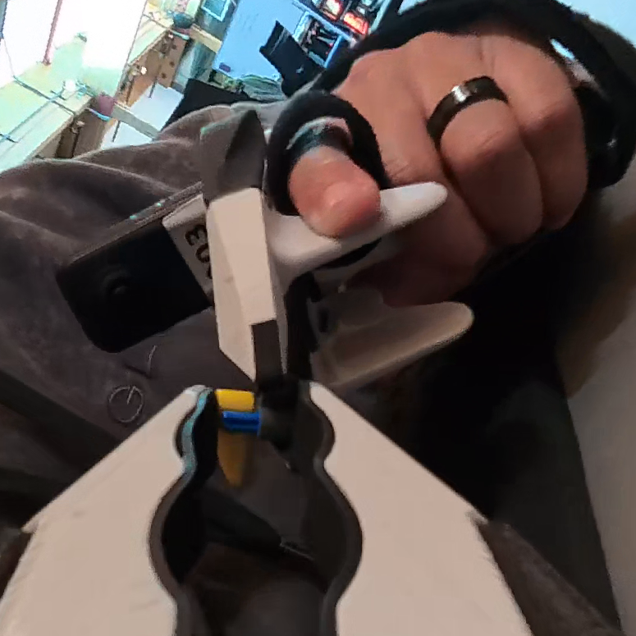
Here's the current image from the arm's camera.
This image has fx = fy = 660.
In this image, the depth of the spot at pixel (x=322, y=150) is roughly 18.3cm.
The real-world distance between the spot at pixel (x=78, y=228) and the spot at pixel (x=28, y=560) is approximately 34.6cm.
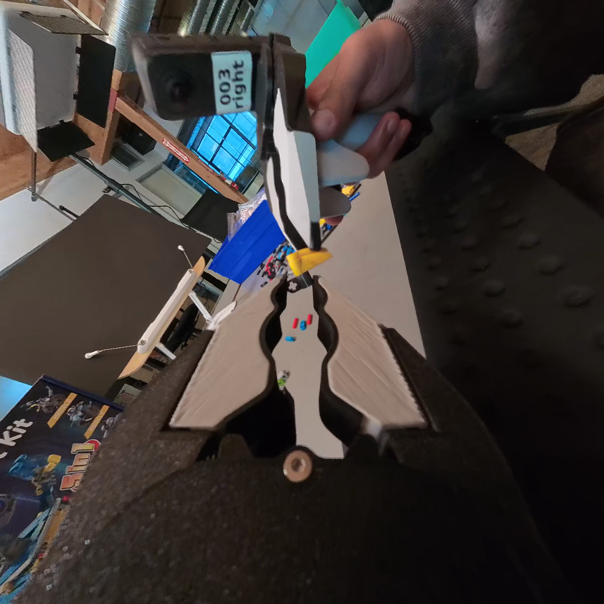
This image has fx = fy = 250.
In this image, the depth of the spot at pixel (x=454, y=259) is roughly 17.0cm.
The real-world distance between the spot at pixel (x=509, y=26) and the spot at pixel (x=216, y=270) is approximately 68.2cm.
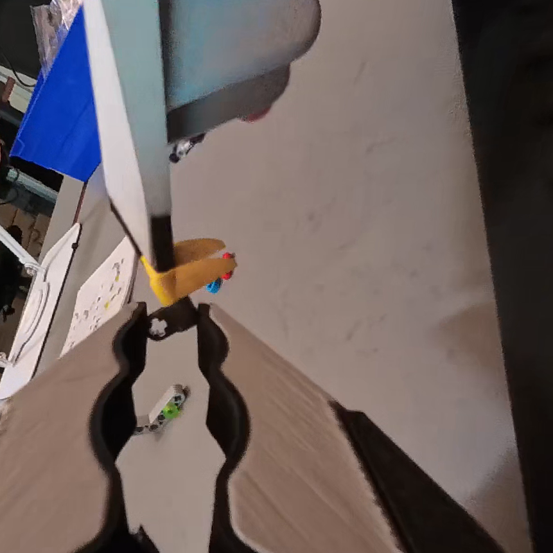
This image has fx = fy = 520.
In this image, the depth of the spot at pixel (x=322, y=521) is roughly 7.2cm.
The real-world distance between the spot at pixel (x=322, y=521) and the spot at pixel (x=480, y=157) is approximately 12.2cm.
